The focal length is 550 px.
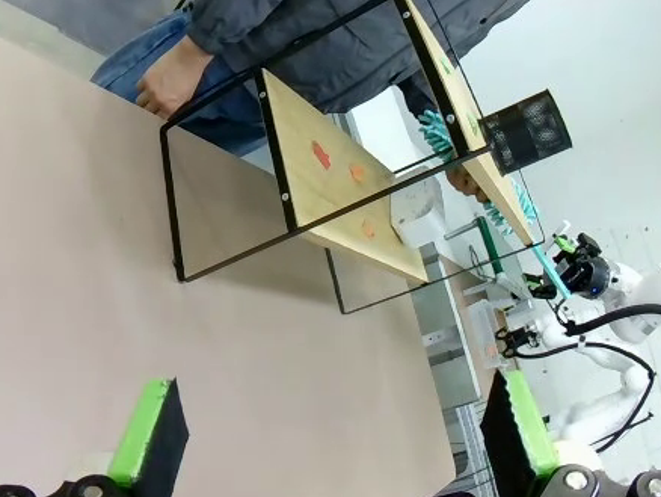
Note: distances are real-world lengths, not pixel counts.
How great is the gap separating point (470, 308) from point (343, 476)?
1514 mm

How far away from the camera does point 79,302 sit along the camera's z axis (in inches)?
17.90

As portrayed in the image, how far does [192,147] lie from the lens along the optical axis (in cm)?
71.1

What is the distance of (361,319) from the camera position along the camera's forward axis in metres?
0.999

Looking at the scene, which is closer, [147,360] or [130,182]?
[147,360]

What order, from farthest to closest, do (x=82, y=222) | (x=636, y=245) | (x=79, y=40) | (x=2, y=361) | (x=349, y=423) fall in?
(x=636, y=245)
(x=79, y=40)
(x=349, y=423)
(x=82, y=222)
(x=2, y=361)

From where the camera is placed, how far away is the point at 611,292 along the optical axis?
3.246 ft

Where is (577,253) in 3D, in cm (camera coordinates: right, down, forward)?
(45.2, 1.0, 93.4)

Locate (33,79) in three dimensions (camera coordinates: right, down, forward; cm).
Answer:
(-30.4, -17.5, 48.8)

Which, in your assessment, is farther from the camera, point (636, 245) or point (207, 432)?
point (636, 245)

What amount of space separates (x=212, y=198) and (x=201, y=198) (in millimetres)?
22

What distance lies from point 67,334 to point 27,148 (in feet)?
0.597

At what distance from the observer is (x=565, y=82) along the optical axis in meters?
2.800

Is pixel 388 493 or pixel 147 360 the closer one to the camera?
pixel 147 360

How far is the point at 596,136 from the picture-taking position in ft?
11.236

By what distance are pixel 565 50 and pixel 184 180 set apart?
2540 millimetres

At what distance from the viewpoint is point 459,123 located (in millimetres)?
458

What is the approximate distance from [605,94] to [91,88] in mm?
3172

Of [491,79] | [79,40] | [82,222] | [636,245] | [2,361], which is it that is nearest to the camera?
[2,361]

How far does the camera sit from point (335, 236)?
601 mm

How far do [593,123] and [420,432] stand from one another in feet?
9.610

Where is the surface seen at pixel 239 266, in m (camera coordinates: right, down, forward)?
(-0.119, 0.024, 0.709)

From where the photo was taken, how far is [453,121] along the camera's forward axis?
46.0 cm
